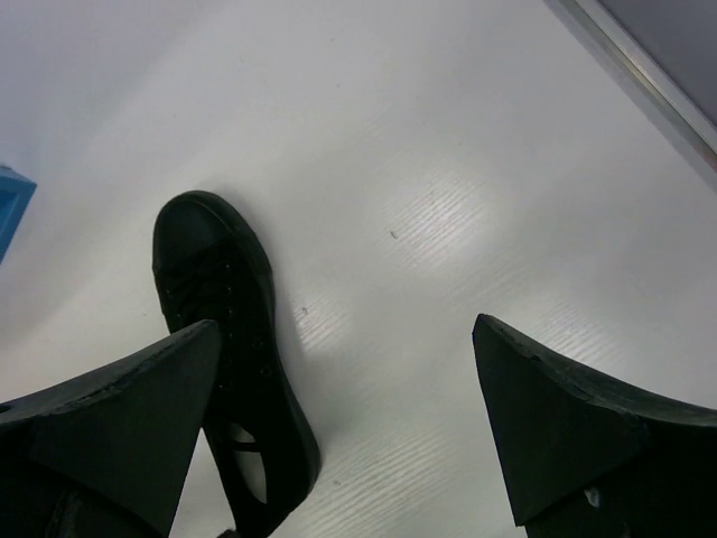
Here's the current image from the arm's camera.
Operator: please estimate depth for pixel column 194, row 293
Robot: 0.320 m
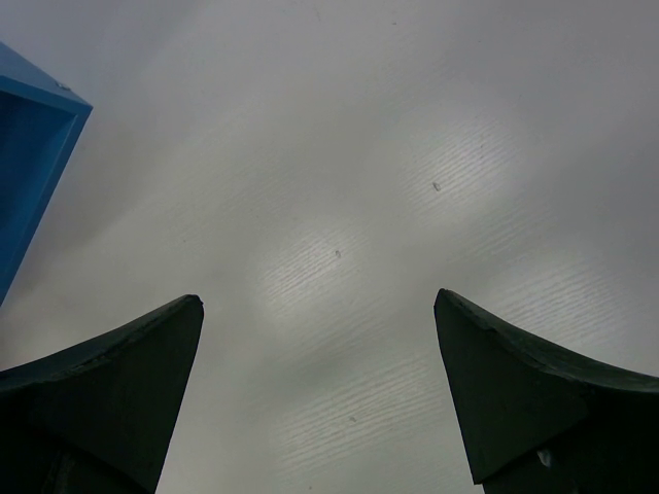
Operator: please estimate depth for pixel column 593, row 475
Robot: 0.064 m
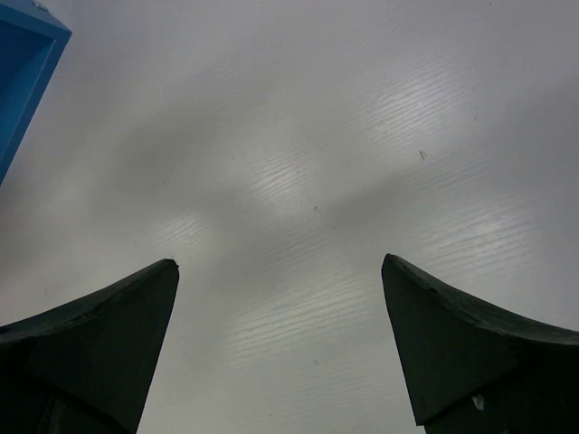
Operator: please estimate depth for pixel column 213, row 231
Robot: 0.319 m
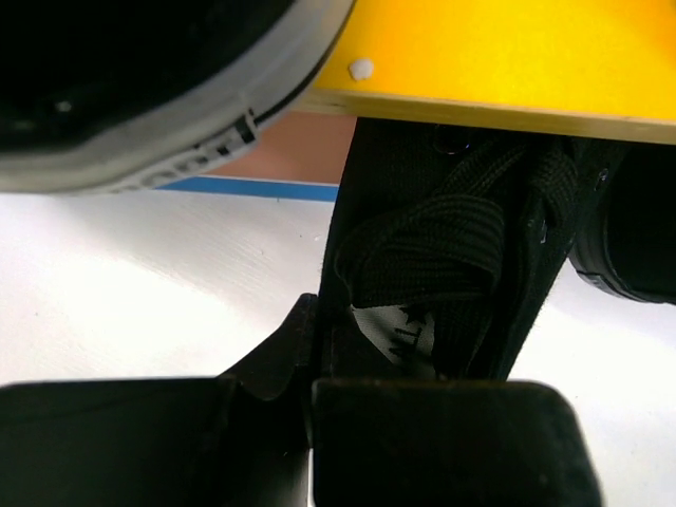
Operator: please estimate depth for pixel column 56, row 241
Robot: 0.326 m
